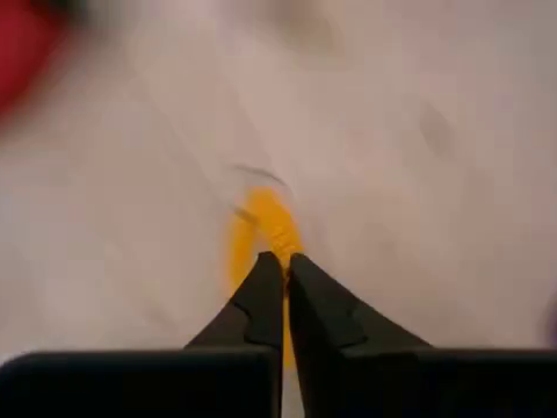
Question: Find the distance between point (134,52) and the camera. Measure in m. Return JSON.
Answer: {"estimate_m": 0.186}

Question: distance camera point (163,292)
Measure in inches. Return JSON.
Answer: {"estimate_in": 6.1}

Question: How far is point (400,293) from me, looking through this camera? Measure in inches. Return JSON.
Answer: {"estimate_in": 5.7}

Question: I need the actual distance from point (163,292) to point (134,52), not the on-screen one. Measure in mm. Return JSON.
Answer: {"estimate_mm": 121}

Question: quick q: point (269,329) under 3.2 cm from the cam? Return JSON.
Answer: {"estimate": false}

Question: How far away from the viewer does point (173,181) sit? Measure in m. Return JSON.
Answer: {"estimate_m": 0.167}

